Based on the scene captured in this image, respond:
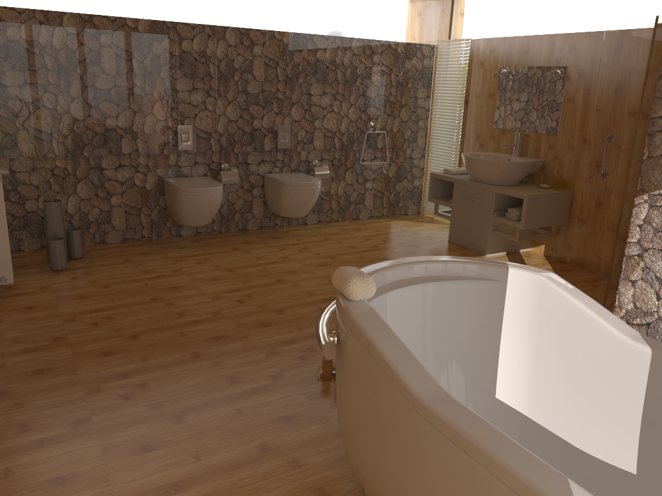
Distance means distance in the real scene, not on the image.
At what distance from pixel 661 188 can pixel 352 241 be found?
2.70 metres

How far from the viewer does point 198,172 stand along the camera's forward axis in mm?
4783

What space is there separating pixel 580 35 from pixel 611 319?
321 cm

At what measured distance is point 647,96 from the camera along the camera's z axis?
2.65 metres

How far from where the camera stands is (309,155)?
5.26 meters

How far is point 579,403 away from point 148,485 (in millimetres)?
1451

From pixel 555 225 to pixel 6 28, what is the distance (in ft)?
13.8

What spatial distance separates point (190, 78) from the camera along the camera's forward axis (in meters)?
4.55

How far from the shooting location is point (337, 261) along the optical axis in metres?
4.37

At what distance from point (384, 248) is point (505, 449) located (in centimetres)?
363

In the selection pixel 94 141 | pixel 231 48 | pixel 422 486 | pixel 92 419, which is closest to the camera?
pixel 422 486

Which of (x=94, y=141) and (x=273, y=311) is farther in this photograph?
(x=94, y=141)

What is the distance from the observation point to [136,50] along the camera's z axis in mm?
4298

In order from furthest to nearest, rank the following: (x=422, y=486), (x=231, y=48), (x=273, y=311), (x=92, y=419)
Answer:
1. (x=231, y=48)
2. (x=273, y=311)
3. (x=92, y=419)
4. (x=422, y=486)

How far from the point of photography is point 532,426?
2.03 m

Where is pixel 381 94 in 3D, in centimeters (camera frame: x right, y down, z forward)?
(48, -147, 547)

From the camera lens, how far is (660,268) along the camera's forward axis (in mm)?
2680

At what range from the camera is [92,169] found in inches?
172

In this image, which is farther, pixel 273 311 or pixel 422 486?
pixel 273 311

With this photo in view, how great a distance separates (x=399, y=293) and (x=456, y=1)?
14.6ft

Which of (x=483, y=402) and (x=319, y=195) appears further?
(x=319, y=195)

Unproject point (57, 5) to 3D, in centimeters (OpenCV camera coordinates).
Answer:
(-190, -168, 398)

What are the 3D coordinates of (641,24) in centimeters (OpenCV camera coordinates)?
(176, -127, 325)
